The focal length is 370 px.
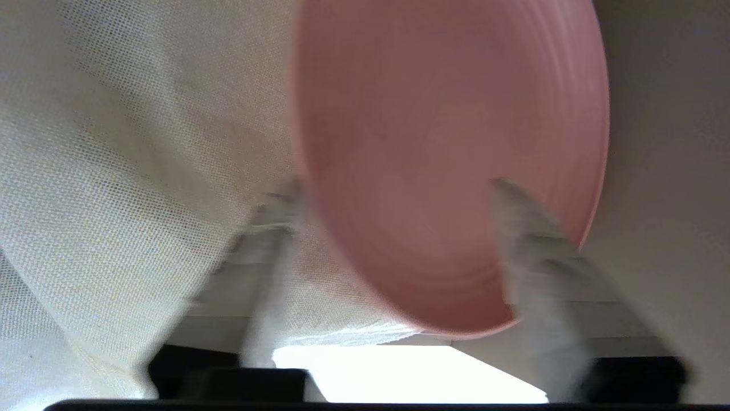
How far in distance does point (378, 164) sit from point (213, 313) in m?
0.102

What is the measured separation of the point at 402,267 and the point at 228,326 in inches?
3.84

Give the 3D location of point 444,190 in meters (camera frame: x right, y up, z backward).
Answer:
(0.038, 0.010, -0.180)

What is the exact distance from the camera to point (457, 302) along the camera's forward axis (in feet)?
0.548

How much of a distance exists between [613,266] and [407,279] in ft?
0.529

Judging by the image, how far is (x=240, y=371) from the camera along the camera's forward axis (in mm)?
67

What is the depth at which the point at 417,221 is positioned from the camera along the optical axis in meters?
0.174

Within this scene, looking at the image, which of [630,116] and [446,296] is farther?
[630,116]

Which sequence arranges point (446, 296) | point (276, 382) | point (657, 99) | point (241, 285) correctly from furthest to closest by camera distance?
point (657, 99), point (446, 296), point (241, 285), point (276, 382)

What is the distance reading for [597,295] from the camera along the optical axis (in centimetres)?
8.3

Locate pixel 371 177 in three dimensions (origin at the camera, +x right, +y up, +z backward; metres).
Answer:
(0.002, 0.015, -0.162)

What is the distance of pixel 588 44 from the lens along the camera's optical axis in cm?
19.5

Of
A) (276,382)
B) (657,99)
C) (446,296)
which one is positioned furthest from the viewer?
(657,99)

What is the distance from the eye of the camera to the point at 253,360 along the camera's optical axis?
77 millimetres

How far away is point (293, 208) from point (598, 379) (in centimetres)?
9.0

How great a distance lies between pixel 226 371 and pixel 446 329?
10.4 cm

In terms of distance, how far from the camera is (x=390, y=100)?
0.522 feet

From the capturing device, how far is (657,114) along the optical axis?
221mm

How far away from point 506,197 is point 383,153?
61 mm

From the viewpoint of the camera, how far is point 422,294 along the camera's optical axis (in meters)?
0.162

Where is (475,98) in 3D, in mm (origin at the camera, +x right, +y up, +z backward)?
(54, 57, -185)

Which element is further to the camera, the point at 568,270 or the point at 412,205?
the point at 412,205

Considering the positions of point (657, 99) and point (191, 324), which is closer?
point (191, 324)
